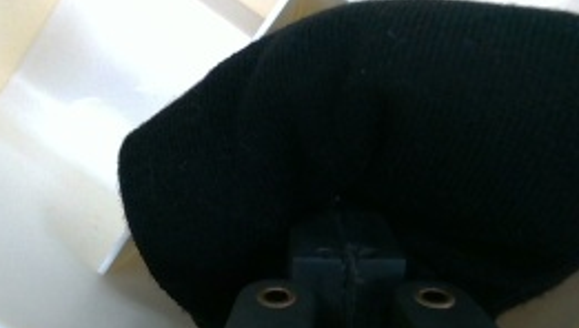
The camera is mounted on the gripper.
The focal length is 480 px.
The nearer to the camera, of the point at (242, 295) and the point at (105, 220), is the point at (242, 295).
The range offset of the point at (89, 218) beyond the point at (451, 320) is 6 cm.
The point at (156, 103) lies at roughly 13 cm from the camera.
The distance from the camera to the point at (344, 249) is 8 cm.
The depth at the point at (58, 69) is 13 cm.
